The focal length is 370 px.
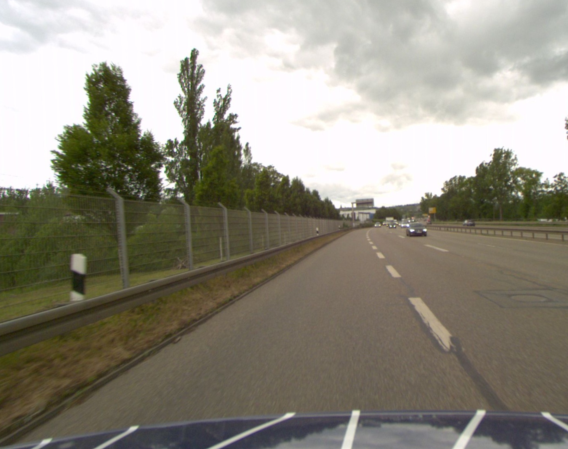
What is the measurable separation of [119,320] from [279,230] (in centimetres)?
1407

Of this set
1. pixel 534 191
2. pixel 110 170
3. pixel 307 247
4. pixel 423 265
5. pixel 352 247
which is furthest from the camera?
pixel 534 191

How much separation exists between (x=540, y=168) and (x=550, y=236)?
57515 millimetres

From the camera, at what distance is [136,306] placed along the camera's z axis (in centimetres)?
605

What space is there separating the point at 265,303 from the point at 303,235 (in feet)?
60.2

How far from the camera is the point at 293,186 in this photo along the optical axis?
3560cm

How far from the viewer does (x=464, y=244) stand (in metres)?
20.2

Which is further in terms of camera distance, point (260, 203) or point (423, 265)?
point (260, 203)

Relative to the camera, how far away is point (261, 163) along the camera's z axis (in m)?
77.7

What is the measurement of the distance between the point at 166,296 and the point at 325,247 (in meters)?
18.9

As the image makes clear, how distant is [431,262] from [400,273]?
296 cm

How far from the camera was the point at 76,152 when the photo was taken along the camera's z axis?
36.9ft

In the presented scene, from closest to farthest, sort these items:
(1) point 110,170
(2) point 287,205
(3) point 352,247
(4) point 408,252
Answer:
(1) point 110,170 → (4) point 408,252 → (3) point 352,247 → (2) point 287,205

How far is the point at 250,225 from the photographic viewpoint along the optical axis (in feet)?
47.7

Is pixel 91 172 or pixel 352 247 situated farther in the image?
pixel 352 247

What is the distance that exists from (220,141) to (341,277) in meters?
38.1

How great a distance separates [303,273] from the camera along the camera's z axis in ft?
42.3

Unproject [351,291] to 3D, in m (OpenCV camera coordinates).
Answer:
(1.71, 1.65, 8.92)

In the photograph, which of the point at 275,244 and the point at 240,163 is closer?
the point at 275,244

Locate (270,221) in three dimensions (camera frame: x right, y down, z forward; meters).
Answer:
(-0.46, -0.12, 17.53)

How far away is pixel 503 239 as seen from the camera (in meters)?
22.0

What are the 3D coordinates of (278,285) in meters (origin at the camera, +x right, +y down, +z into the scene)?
(-0.05, 1.75, 10.78)

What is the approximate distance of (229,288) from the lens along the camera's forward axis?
980cm
